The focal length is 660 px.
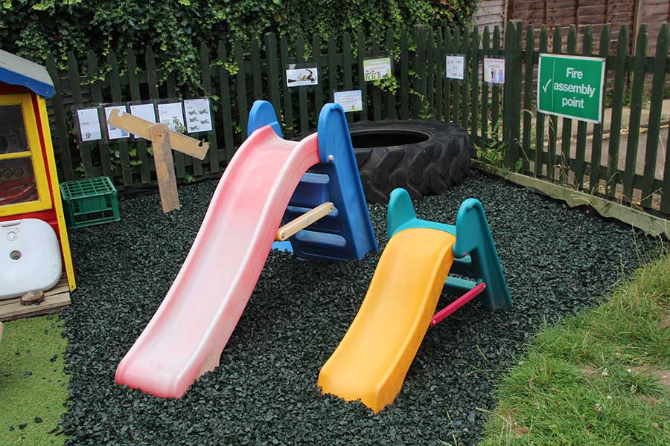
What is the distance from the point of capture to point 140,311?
440cm

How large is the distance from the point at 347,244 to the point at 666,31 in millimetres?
2898

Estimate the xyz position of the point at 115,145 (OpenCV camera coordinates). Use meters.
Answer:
(-2.31, -0.82, 6.91)

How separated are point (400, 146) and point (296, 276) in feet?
6.16

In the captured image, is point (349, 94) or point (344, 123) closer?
point (344, 123)

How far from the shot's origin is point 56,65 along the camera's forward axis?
21.5 feet

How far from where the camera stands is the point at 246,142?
4438 mm

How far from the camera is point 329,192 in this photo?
14.8 ft

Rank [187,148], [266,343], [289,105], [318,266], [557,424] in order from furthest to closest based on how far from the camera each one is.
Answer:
[289,105]
[187,148]
[318,266]
[266,343]
[557,424]

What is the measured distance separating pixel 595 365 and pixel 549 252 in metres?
1.48

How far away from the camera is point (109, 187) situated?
20.3 feet

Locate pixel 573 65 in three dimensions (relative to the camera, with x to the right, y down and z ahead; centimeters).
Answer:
(207, -136, 569)

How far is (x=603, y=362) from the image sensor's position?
351cm

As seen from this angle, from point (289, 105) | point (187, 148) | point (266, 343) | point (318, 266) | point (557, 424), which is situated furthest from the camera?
point (289, 105)

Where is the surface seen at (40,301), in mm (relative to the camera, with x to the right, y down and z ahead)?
(-2057, 549, 4594)

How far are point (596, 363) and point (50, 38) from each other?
231 inches

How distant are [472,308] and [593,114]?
7.86 feet

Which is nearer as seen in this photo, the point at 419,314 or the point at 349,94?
the point at 419,314

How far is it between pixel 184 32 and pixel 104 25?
31.1 inches

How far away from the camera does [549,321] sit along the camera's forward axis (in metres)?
3.96

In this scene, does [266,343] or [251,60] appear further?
[251,60]

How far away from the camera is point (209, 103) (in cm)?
704

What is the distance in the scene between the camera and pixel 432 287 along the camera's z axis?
3.46 m
